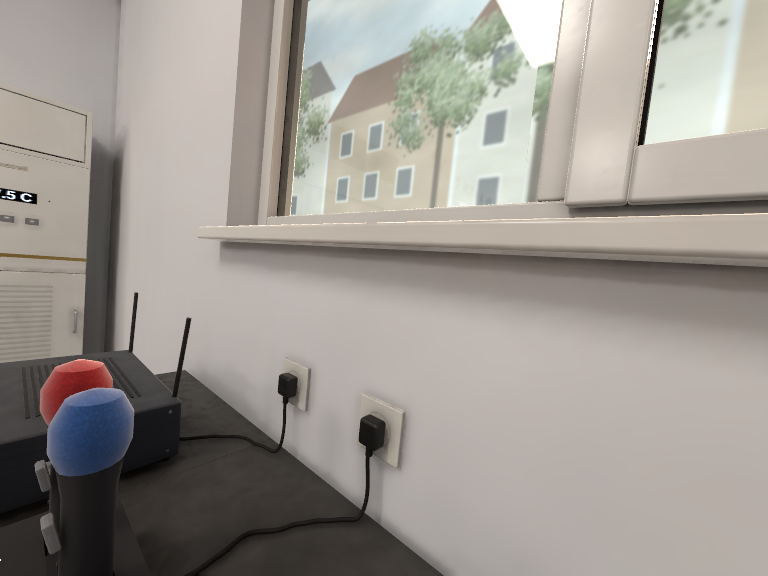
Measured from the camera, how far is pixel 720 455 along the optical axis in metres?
0.252

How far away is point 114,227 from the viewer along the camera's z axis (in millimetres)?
1746

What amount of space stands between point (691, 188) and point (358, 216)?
0.486m

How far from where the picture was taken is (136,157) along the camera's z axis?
146.5cm

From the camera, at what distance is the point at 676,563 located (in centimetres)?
26.8

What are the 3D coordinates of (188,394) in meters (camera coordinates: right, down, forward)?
(-0.501, 0.273, 0.809)

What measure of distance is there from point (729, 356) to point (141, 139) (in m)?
1.928

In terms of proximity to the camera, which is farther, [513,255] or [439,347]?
[439,347]

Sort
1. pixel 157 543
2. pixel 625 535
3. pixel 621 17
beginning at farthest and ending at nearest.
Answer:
pixel 157 543 > pixel 621 17 > pixel 625 535

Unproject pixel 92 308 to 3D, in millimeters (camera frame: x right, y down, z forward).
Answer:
(-1664, 117, 1805)

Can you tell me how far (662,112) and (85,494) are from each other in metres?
2.388

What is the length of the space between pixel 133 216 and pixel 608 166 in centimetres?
182.6

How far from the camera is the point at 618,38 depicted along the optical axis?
1.154 feet

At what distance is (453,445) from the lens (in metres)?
0.403

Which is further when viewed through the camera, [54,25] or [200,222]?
[54,25]

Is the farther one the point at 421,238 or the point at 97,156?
the point at 97,156

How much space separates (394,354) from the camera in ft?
1.532

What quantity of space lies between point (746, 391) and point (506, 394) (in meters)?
0.187

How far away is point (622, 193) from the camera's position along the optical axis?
1.138 ft

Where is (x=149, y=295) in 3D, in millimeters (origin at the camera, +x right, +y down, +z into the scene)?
(-954, 31, 1286)

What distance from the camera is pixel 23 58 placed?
151.4cm

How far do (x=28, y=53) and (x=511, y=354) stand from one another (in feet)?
8.209

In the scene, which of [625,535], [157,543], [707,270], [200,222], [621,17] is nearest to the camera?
[707,270]
